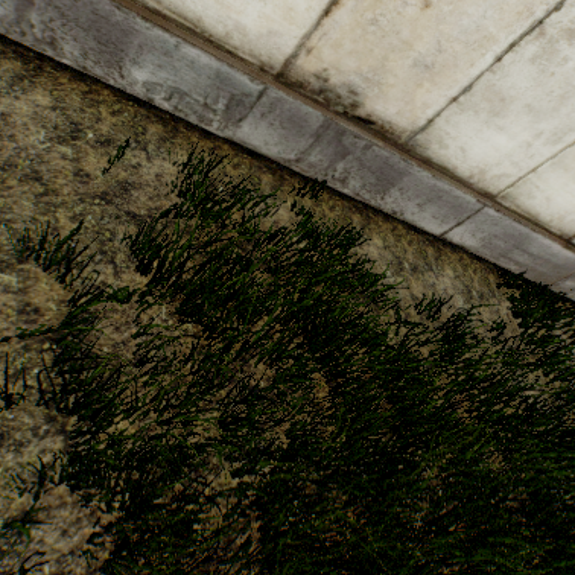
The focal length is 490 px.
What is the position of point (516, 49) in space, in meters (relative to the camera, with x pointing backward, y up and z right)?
(-3.12, 1.68, 1.61)

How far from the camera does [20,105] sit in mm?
3213

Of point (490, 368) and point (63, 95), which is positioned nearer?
point (63, 95)

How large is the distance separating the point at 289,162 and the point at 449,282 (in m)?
2.17

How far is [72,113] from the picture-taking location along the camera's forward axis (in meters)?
3.40

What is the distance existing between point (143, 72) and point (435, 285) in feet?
10.8

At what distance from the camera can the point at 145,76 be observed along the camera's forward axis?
3406mm

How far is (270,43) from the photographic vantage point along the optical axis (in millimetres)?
3170

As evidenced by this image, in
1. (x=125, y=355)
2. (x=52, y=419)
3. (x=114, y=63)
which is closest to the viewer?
(x=52, y=419)

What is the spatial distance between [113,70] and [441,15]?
7.54 feet

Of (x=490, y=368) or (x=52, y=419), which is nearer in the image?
(x=52, y=419)

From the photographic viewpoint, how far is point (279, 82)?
3.44 m

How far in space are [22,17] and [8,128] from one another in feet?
2.38

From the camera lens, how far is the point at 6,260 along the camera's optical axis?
9.13 ft

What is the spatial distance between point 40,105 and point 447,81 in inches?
113

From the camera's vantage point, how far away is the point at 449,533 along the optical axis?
11.1ft

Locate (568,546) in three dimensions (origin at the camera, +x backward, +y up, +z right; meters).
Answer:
(-3.84, -1.94, 2.16)

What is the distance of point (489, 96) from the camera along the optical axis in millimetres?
3468

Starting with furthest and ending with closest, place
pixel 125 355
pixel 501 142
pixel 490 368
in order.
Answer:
pixel 490 368
pixel 501 142
pixel 125 355

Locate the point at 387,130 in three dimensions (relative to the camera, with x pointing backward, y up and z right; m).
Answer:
(-3.79, 1.30, 0.83)

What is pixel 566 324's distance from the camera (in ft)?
18.7

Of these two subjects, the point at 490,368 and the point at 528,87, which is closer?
the point at 528,87

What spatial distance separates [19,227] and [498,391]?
382 centimetres
